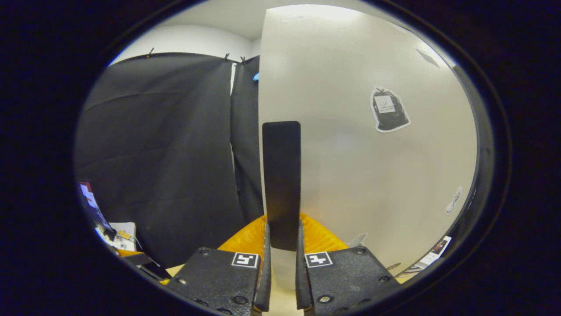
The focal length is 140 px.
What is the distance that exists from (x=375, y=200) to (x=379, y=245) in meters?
0.099

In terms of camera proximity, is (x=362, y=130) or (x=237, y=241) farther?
(x=362, y=130)

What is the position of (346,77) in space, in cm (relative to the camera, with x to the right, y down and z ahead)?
(8.2, -11.8, 13.3)

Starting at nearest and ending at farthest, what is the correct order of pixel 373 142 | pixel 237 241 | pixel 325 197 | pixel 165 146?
1. pixel 237 241
2. pixel 373 142
3. pixel 325 197
4. pixel 165 146

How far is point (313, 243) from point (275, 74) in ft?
0.799

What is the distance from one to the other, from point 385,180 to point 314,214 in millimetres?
106

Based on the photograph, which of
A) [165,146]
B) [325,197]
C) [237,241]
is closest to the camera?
[237,241]

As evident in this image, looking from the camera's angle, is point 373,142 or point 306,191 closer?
point 373,142

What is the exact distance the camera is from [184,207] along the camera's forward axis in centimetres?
44.9

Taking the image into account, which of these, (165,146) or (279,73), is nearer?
(279,73)

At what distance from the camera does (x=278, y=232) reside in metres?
0.120

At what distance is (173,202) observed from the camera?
16.45 inches

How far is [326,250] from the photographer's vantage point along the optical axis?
72mm

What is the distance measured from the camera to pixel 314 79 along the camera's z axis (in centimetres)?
15.3

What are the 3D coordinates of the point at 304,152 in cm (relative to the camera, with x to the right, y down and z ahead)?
(2.9, -1.3, 17.5)

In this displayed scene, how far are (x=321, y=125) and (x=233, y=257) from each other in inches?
6.63

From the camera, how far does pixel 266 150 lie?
0.368 feet

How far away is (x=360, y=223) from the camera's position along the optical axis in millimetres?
148

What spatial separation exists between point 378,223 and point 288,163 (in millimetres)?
153

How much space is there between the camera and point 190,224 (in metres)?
0.444

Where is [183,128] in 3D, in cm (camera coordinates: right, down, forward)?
(-39.1, -14.8, 45.2)

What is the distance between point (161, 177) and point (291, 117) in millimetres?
519

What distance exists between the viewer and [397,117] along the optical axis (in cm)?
11.3
